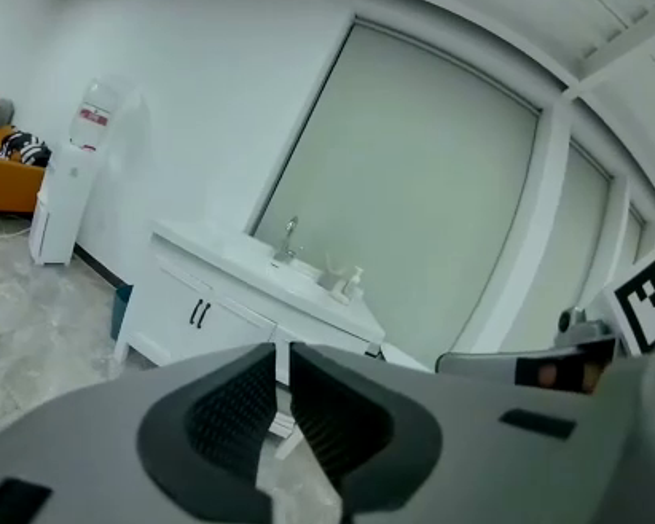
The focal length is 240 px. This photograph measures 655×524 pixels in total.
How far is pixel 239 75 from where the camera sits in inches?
45.12

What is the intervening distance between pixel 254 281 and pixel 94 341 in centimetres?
100.1

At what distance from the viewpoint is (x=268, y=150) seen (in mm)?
1232

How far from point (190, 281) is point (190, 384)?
0.929 meters

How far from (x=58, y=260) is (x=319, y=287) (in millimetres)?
1827

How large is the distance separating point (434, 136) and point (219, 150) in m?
1.364

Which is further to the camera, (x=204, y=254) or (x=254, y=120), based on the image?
(x=254, y=120)

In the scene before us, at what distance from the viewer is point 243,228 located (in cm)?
129.3

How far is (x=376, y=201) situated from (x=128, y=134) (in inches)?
70.31

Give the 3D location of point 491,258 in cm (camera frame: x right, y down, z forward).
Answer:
(111.5, 0.3, 154.3)

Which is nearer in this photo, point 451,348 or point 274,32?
point 274,32

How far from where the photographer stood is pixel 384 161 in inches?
55.92

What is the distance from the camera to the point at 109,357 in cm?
88.1

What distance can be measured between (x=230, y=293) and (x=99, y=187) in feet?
4.876

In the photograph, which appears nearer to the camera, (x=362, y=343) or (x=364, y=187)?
(x=362, y=343)

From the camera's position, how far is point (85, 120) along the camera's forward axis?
860mm

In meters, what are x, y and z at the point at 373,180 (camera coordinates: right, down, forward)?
(0.294, -0.491, 1.434)

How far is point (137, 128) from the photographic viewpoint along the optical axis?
3.825 feet

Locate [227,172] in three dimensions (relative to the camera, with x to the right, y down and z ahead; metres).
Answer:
(-0.573, -0.517, 1.242)

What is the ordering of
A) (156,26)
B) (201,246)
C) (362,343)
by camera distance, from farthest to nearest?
(156,26)
(362,343)
(201,246)

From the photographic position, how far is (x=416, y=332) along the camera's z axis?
1.585 metres

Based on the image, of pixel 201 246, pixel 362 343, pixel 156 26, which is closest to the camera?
pixel 201 246

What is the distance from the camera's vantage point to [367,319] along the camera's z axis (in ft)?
3.376
